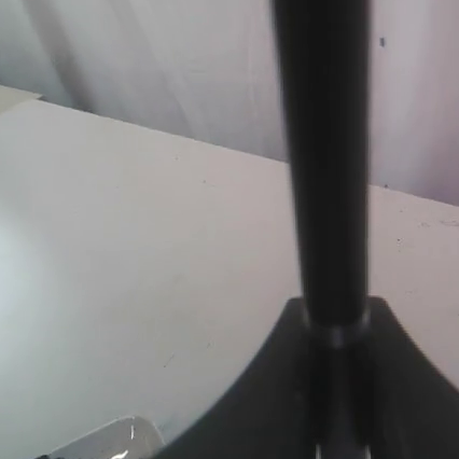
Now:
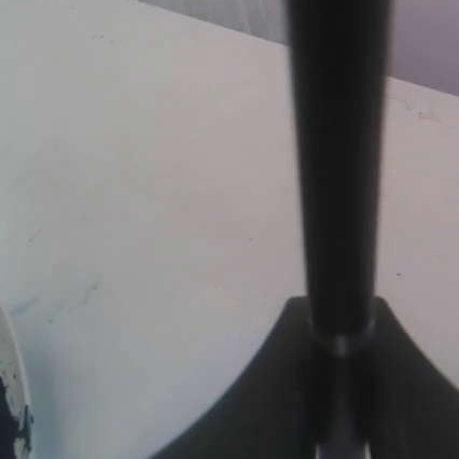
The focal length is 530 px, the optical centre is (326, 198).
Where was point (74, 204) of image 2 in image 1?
[198, 333]
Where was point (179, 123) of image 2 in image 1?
[278, 256]
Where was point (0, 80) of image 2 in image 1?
[126, 225]
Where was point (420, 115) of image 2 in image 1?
out of view
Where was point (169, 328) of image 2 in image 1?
hidden
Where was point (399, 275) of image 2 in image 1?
out of view
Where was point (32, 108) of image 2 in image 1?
[155, 248]
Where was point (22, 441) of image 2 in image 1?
out of view
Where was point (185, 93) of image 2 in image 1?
[280, 229]
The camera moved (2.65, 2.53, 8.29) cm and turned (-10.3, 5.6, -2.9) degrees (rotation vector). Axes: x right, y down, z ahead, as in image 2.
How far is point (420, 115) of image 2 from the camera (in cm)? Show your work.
Match in image 1: out of view, so can't triangulate
Estimated depth ≈ 46.2 cm
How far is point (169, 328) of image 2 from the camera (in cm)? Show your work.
Match in image 1: hidden, so can't triangulate
Estimated depth ≈ 35.4 cm
